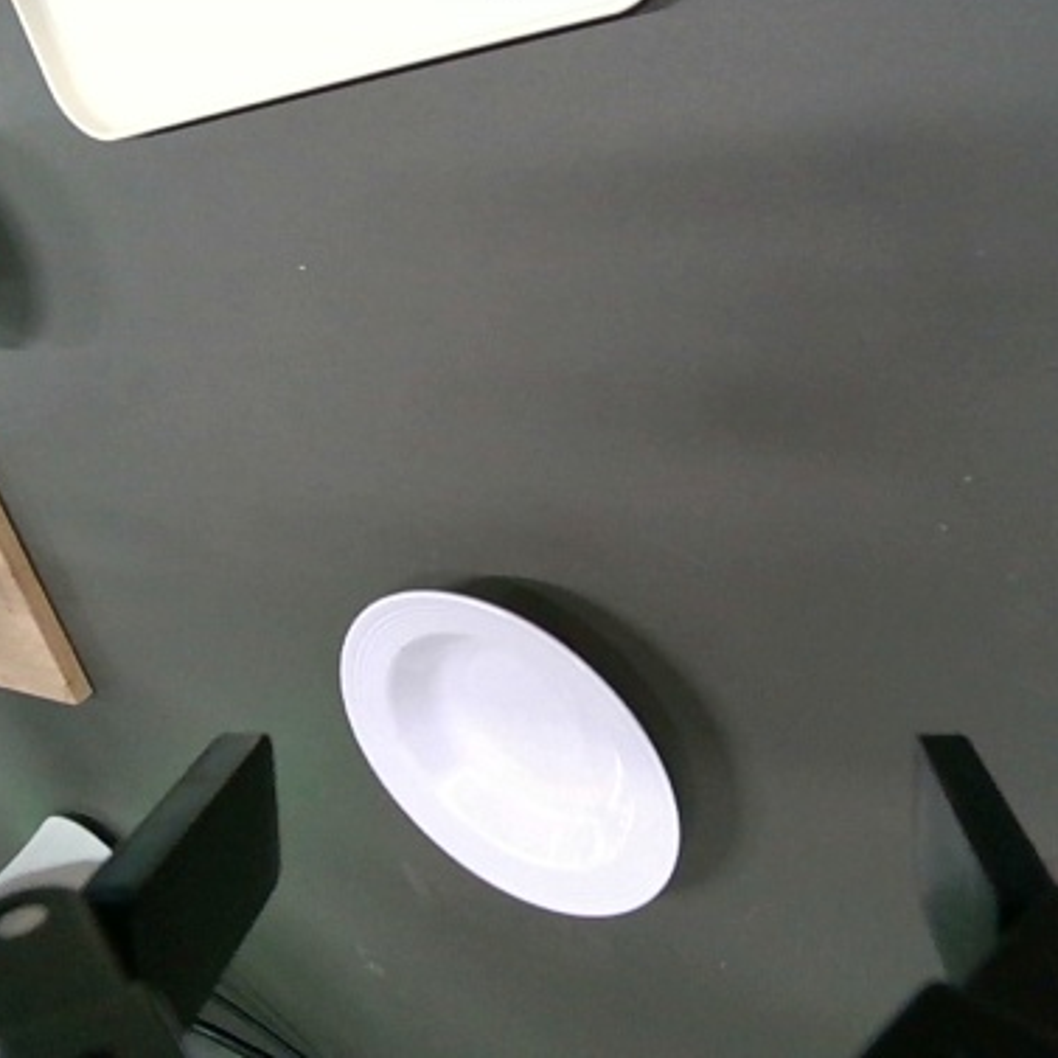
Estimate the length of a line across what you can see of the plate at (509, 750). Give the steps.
Physical span: about 21.7 cm
Opposite edges: (366, 609), (654, 897)
Span in pixels = sqrt((654 - 366)^2 + (897 - 609)^2) = 407 px
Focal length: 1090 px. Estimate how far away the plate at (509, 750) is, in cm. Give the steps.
Distance = focal length * physical span / span in pixels = 1090 * 21.7 / 407 = 58.1 cm
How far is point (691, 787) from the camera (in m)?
0.58
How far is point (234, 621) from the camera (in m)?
0.73
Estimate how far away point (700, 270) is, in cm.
44.0
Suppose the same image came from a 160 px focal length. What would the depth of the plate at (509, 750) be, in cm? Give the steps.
Distance = focal length * physical span / span in pixels = 160 * 21.7 / 407 = 8.5 cm
